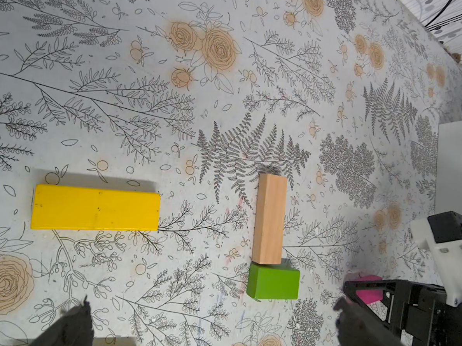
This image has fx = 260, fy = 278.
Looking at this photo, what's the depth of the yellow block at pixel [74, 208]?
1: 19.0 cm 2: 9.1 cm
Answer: 1: 19.0 cm
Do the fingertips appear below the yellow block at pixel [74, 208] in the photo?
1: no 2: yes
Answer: 2: yes
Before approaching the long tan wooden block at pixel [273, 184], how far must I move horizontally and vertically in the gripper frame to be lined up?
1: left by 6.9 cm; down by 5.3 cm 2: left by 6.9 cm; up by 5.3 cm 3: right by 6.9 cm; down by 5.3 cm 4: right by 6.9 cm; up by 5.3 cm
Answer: 3: right by 6.9 cm; down by 5.3 cm
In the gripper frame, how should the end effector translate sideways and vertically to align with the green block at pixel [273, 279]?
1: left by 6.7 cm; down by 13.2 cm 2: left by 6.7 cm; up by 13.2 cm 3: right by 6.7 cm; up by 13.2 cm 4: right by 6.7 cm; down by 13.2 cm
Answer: 4: right by 6.7 cm; down by 13.2 cm
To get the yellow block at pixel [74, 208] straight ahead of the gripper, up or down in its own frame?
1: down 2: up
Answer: 1: down
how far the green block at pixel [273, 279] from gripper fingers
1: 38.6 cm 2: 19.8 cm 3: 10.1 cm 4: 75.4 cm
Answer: 2: 19.8 cm
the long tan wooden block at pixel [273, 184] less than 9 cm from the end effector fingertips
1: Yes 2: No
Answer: 2: No
